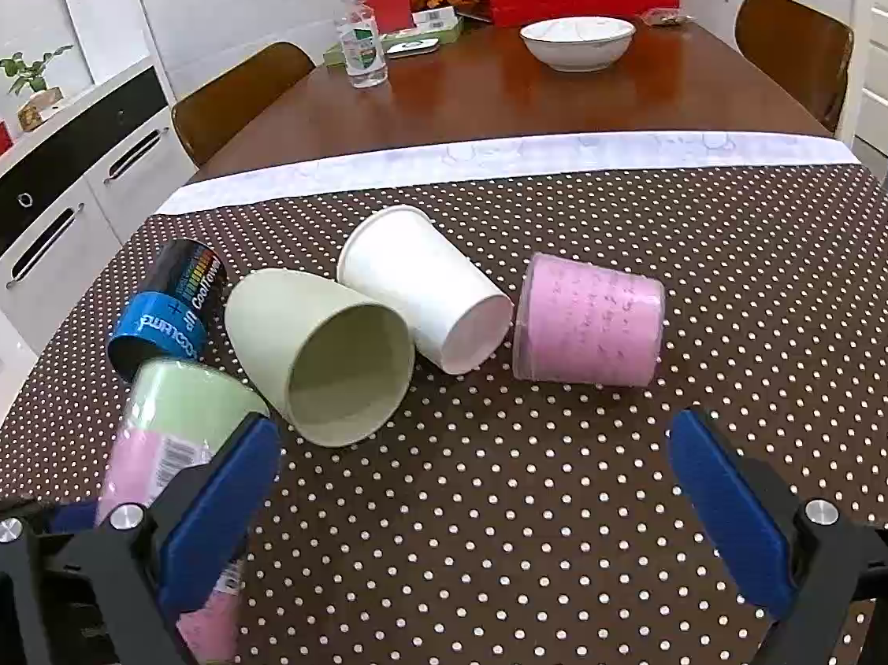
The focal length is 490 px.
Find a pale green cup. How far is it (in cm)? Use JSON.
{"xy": [321, 358], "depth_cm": 27.7}
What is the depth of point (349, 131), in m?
0.60
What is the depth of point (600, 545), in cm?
18.9
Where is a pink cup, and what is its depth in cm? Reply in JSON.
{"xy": [590, 318], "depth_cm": 22.3}
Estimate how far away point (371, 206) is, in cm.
44.1
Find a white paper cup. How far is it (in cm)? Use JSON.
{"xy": [424, 294], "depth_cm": 25.4}
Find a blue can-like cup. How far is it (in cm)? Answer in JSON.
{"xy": [164, 309], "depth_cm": 28.1}
